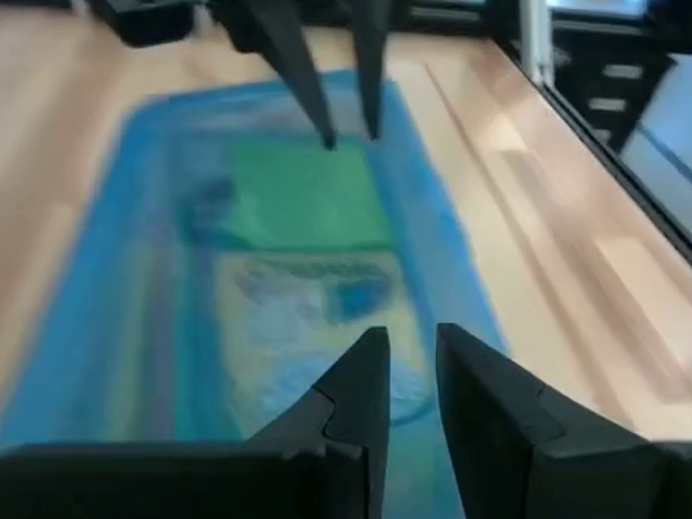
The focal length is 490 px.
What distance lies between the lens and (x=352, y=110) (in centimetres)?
38.1

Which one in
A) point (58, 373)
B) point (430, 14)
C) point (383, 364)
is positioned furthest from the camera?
point (430, 14)

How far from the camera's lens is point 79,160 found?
0.995 feet

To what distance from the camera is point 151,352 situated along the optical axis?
0.208 metres

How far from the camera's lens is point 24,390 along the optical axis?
0.626 feet

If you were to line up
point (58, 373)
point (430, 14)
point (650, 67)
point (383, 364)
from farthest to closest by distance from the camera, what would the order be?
1. point (650, 67)
2. point (430, 14)
3. point (58, 373)
4. point (383, 364)

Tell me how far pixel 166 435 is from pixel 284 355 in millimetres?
56

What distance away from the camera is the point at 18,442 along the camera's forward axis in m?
0.176

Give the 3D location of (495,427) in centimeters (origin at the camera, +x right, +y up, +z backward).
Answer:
(2.2, -2.4, -6.9)

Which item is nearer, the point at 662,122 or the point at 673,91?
the point at 662,122

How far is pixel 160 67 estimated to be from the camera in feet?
1.333

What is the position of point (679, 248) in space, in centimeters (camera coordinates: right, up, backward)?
(21.1, 0.7, -29.8)

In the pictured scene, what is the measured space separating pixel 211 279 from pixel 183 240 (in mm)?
33

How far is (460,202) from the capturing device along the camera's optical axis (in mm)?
311

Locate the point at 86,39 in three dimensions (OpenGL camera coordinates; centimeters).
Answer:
(-22.4, 19.0, -43.0)

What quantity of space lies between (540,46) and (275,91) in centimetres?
26.8

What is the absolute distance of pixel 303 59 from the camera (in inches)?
7.49

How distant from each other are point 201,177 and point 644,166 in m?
2.216

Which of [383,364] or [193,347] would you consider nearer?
[383,364]

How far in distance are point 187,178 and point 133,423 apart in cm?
16.1

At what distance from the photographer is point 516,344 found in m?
0.230

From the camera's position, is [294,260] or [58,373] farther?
[294,260]

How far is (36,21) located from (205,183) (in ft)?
0.971
